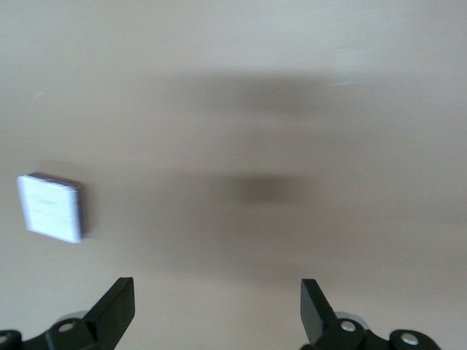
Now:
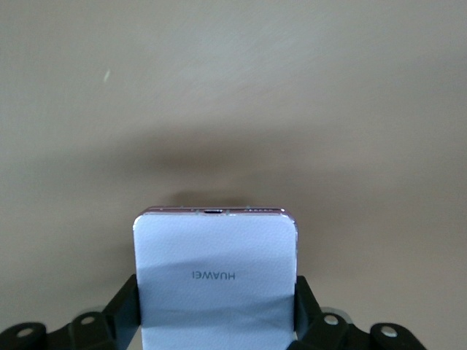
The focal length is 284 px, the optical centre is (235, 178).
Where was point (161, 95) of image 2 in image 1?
[61, 113]
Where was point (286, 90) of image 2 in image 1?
[126, 130]
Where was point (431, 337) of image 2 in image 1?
[204, 295]
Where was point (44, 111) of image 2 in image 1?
[4, 103]
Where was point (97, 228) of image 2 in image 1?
[27, 169]
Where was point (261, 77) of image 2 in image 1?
[113, 120]
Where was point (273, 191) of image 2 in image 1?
[116, 181]
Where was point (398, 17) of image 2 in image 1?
[192, 110]
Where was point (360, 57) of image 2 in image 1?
[169, 125]
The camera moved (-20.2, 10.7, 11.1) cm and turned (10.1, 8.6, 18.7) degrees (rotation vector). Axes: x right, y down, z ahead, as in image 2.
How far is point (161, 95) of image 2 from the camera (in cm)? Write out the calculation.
Match in image 1: (61, 113)
Lens distortion: small
Without the rotation = (61, 113) rotated by (-10.1, -8.6, -18.7) degrees = (-7, 231)
Shift in x = -7 − 161 = -168 px
Pixels from centre = -7 − 235 = -242 px
Depth = (focal length × move right − pixels from centre × move ahead) ÷ shift = (284 × (-20.2) − (-242) × 11.1) ÷ (-168) = (-5736.8 − (-2686.2)) ÷ (-168) = -3050.6 ÷ (-168) = 18.2 cm
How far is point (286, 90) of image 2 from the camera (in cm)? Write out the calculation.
Match in image 1: (126, 130)
Lens distortion: small
Without the rotation = (126, 130) rotated by (-10.1, -8.6, -18.7) degrees = (72, 225)
Shift in x = 72 − 286 = -214 px
Pixels from centre = 72 − 235 = -163 px
Depth = (focal length × move right − pixels from centre × move ahead) ÷ shift = (284 × (-20.2) − (-163) × 11.1) ÷ (-214) = (-5736.8 − (-1809.3)) ÷ (-214) = -3927.5 ÷ (-214) = 18.4 cm
